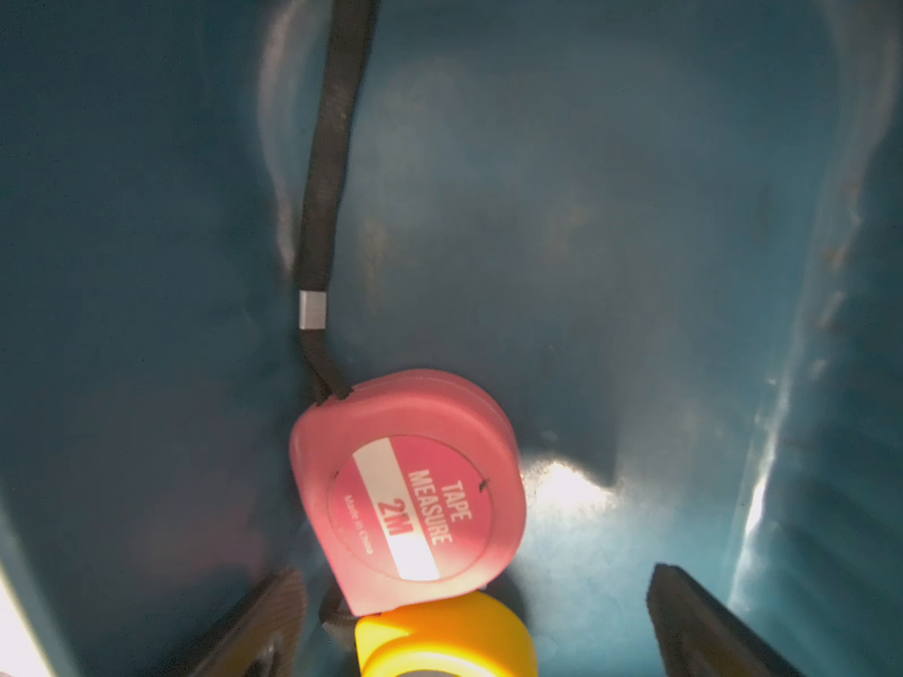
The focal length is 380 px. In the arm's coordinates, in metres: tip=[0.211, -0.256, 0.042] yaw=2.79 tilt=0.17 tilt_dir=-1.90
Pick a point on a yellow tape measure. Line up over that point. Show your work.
Yellow tape measure: at (443, 640)
Spot straight below the gripper: (449, 532)
Error right in the image ≈ -0.003 m
Error up in the image ≈ -0.036 m
Image right, in the arm's axes = (cos(yaw), sin(yaw)) = (cos(2.79), sin(2.79)) = (-0.939, 0.344)
Image up, in the arm's axes = (-sin(yaw), cos(yaw)) = (-0.344, -0.939)
Move = error right × image right + error up × image up = -0.003 × (-0.939, 0.344) + (-0.036) × (-0.344, -0.939) = (0.015, 0.033) m
New position = tip + move = (0.211, -0.256) + (0.015, 0.033) = (0.226, -0.223) m
Distance to move = √(0.015² + 0.033²) = 0.036 m
Already lined up (within 0.02 m)? 0.036 ≥ 0.02, so no
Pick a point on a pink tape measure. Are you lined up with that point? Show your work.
Pink tape measure: at (407, 492)
Spot straight below the gripper: (449, 532)
Error right in the image ≈ -0.012 m
Error up in the image ≈ 0.012 m
Image right, in the arm's axes = (cos(yaw), sin(yaw)) = (cos(2.79), sin(2.79)) = (-0.939, 0.344)
Image up, in the arm's axes = (-sin(yaw), cos(yaw)) = (-0.344, -0.939)
Move = error right × image right + error up × image up = -0.012 × (-0.939, 0.344) + 0.012 × (-0.344, -0.939) = (0.007, -0.015) m
New position = tip + move = (0.211, -0.256) + (0.007, -0.015) = (0.218, -0.271) m
Distance to move = √(0.007² + (-0.015)²) = 0.017 m
Lined up (within 0.02 m)? 0.017 < 0.02, so yes
